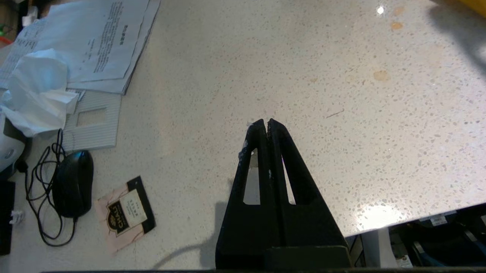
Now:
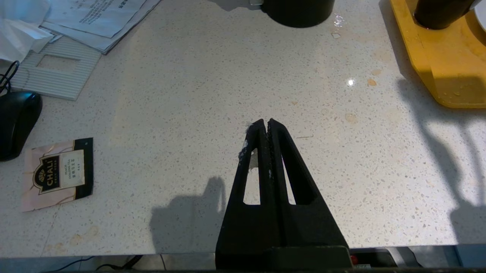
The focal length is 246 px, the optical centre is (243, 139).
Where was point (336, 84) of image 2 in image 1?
[354, 43]
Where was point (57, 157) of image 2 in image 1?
[118, 201]
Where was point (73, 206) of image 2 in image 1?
[145, 240]
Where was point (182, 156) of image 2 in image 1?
[220, 170]
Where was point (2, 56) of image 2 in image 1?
[49, 127]
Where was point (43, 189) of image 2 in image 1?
[118, 231]
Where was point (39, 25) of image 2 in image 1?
[66, 88]
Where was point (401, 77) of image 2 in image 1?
[432, 4]
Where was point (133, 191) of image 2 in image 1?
[189, 214]
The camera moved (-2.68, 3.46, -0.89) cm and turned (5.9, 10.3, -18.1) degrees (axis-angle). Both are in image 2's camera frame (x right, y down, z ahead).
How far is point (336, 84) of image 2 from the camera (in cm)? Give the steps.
Same point in image 1: (354, 43)
Lens distortion: small
With the camera's turn undone = (354, 43) rotated by (-5.9, -10.3, 18.1) degrees = (321, 105)
Shift in y = 105 - 84 = 21 px
Pixels from centre = 105 - 139 = -34 px
Depth = (focal length * move down - pixels from centre * move ahead) / shift = (246 * 3.46 - (-34) * (-0.89)) / 21 = (851.16 - 30.26) / 21 = 820.9 / 21 = 39.1 cm
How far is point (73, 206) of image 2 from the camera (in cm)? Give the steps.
Same point in image 1: (145, 240)
Lens distortion: small
With the camera's turn undone = (145, 240) rotated by (-5.9, -10.3, 18.1) degrees = (47, 234)
Shift in y = 234 - 206 = 28 px
Pixels from centre = 234 - 139 = 95 px
Depth = (focal length * move down - pixels from centre * move ahead) / shift = (246 * 3.46 - 95 * (-0.89)) / 28 = (851.16 - (-84.55)) / 28 = 935.71 / 28 = 33.4 cm
